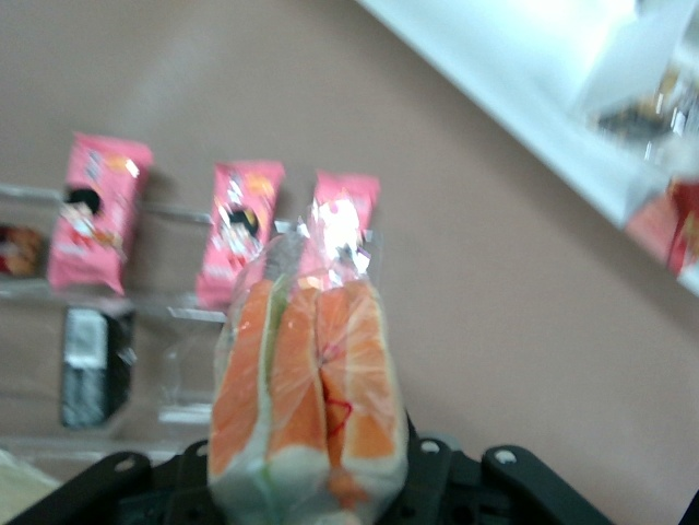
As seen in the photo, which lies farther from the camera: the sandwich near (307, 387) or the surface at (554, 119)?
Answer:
surface at (554, 119)
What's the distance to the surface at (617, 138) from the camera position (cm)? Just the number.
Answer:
47.2
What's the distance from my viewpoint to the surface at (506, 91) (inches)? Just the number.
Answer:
18.0
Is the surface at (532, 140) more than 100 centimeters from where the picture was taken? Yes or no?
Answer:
no
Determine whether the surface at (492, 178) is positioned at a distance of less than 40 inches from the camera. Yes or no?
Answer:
yes
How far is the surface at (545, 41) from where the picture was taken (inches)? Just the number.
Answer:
18.5
